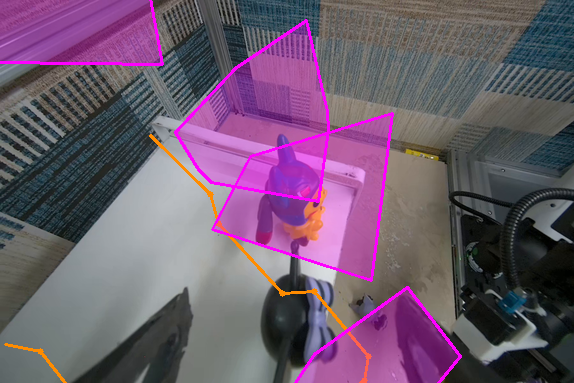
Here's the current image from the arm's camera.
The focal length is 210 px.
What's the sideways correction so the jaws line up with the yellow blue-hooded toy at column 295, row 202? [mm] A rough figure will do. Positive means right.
2
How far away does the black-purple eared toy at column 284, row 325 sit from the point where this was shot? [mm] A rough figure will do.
92
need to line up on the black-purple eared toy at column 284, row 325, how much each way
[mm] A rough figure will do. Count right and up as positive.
-3, -4
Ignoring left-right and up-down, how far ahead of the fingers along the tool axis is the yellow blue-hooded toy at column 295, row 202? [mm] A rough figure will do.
44
